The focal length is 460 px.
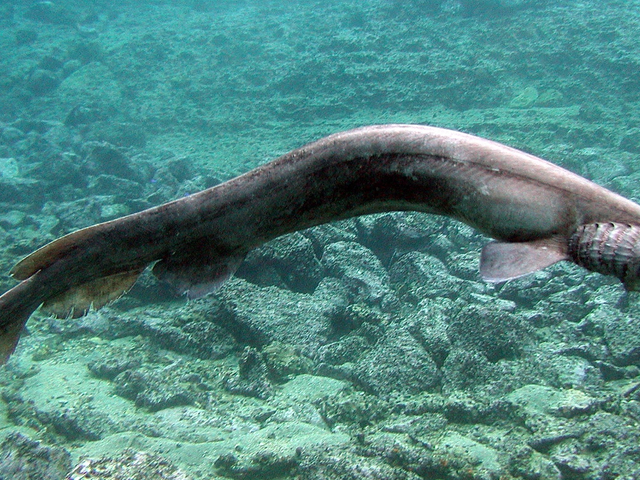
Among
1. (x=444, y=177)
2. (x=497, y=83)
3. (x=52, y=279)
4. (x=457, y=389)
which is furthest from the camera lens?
(x=497, y=83)

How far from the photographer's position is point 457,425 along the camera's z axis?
16.7 ft

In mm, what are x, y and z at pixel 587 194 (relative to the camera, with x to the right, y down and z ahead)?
(887, -151, 1461)

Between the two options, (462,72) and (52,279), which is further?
(462,72)

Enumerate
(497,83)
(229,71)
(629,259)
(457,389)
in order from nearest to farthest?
(629,259), (457,389), (497,83), (229,71)

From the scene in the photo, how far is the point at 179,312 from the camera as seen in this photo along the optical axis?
297 inches

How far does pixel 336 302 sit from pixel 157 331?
8.87 ft

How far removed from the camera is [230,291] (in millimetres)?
7162

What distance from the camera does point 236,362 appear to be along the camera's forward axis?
675 centimetres

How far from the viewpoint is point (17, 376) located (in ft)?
23.0

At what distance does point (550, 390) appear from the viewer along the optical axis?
5.12 metres

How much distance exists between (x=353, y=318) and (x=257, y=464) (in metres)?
2.72

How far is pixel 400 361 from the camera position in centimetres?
575

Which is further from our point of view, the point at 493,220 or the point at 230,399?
the point at 230,399

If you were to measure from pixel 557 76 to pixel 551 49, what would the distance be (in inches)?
65.9

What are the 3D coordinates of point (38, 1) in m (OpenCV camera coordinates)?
(-24.71, -21.17, 42.69)

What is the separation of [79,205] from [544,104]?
50.5ft

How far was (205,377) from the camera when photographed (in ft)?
21.1

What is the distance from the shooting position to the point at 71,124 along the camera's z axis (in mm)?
20720

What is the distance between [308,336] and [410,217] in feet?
10.2

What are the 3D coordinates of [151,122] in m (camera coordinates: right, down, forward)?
(-7.32, -5.19, 20.90)

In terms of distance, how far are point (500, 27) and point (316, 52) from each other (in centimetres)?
843

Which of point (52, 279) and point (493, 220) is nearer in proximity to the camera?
point (493, 220)
